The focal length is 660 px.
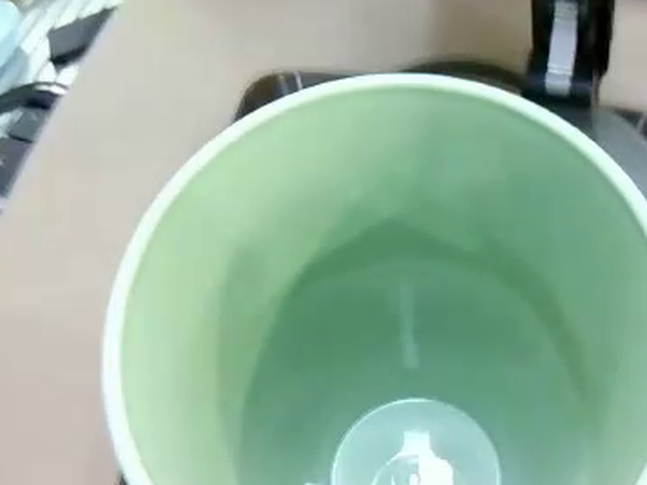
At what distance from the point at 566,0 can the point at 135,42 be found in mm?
368

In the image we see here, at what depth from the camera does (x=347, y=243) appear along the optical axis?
0.481 feet

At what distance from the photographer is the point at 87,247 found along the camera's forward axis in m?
0.398

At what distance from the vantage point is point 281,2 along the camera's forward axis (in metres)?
0.510

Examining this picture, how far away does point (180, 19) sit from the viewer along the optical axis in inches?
20.02

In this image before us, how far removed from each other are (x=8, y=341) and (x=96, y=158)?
14.0 centimetres

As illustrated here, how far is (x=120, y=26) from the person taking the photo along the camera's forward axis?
1.684 ft

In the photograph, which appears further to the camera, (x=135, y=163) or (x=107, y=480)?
(x=135, y=163)

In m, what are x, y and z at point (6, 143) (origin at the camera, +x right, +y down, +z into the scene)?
(-0.336, -0.102, 0.635)

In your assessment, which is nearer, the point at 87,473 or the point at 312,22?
the point at 87,473

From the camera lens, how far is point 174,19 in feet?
1.675

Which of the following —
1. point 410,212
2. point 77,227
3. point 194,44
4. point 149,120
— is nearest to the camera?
point 410,212

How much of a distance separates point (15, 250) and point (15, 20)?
0.429m

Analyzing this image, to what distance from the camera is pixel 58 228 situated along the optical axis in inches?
16.02

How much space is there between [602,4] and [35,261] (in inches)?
13.91

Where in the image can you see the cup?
[399,375]

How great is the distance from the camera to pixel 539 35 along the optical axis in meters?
0.246

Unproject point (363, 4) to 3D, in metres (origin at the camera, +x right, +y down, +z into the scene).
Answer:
(0.029, -0.190, 0.500)
